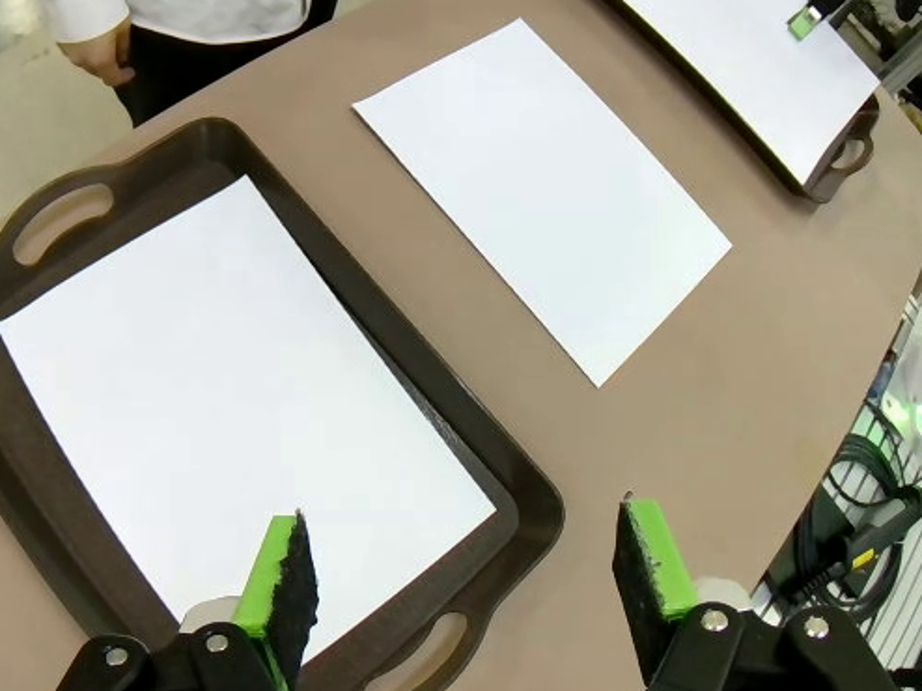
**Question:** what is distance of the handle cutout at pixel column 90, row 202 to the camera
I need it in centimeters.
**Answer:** The handle cutout at pixel column 90, row 202 sits about 43.9 cm away.

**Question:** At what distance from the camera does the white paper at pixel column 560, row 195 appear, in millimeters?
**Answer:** That's 548 mm.

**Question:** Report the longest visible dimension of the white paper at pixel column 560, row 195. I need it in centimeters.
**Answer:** That's around 29.4 cm.

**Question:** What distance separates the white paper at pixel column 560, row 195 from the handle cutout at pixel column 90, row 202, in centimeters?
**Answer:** I'd say 37.0 cm.

